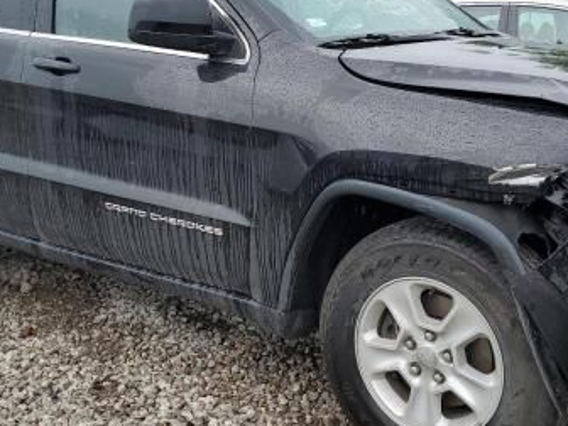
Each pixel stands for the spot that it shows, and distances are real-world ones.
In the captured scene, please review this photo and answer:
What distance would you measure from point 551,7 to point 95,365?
177 inches

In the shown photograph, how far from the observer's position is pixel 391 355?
8.71 feet

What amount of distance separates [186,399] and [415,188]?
1.29m

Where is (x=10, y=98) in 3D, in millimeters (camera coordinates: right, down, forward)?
(-1100, -461, 3491)

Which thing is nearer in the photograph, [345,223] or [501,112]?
[501,112]

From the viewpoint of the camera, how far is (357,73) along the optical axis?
2.67 meters

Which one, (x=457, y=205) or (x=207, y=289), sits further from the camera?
(x=207, y=289)

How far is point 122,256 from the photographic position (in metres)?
3.31

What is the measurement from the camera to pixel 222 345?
12.0 ft

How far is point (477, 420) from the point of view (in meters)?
2.51

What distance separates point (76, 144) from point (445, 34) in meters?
1.48

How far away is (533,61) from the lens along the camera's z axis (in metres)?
2.72

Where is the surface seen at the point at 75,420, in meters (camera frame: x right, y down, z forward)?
(-0.74, 0.73, 3.10)

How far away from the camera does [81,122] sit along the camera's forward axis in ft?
10.7

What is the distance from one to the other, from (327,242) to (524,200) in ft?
2.45

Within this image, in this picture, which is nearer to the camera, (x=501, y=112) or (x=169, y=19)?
(x=501, y=112)

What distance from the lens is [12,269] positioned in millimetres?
4568

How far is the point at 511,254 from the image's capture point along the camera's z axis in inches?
90.0

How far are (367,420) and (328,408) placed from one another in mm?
425

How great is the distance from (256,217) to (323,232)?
0.78 ft

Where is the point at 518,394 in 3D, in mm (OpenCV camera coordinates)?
(657, 509, 2397)
